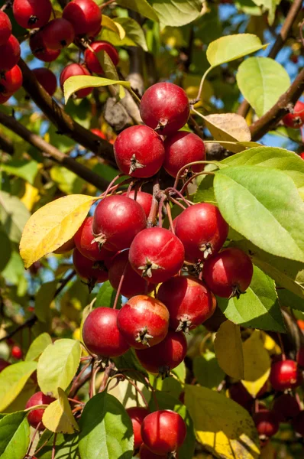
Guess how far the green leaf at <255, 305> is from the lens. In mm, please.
~365 mm
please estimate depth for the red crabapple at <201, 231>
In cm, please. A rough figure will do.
~33 cm
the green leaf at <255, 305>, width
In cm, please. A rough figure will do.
~3 cm
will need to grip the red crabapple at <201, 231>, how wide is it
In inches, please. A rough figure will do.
~1 in
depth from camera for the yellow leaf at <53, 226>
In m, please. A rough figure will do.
~0.36 m
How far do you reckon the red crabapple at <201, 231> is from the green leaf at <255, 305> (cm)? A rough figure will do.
~6 cm
